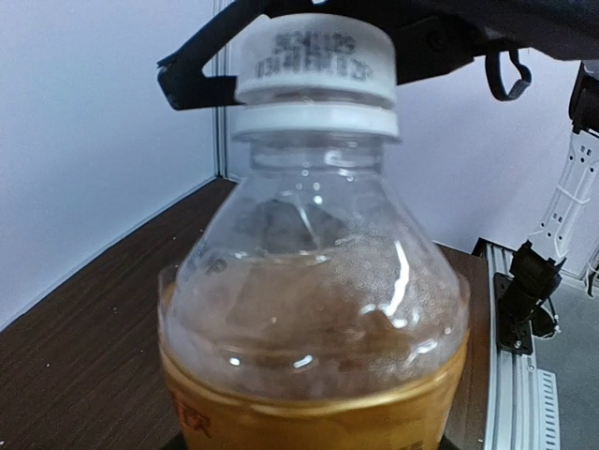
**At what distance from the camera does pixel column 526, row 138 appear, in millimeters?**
Around 525 mm.

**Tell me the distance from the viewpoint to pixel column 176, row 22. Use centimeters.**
Around 53.9 cm.

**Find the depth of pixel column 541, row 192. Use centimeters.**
Around 56.6 cm.

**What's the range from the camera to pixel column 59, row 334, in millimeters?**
Around 365 mm.

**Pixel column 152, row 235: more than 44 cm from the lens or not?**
Yes.

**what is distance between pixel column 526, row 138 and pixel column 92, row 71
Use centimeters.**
Around 84.4 cm.

